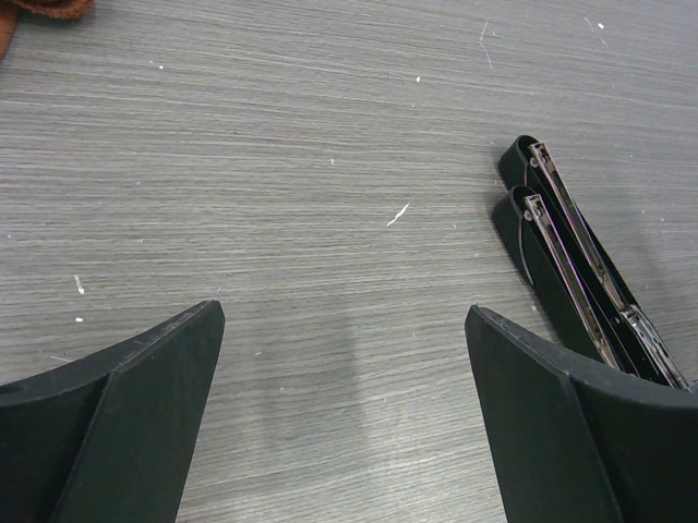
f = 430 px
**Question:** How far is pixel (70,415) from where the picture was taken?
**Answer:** Somewhere near 2.7 inches.

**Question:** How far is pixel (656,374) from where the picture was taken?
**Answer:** Somewhere near 10.6 inches.

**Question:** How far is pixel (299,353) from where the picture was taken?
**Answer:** Somewhere near 9.1 inches.

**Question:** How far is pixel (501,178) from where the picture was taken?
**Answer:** Somewhere near 12.7 inches.

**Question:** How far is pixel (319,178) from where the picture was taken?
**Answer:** Somewhere near 10.8 inches.

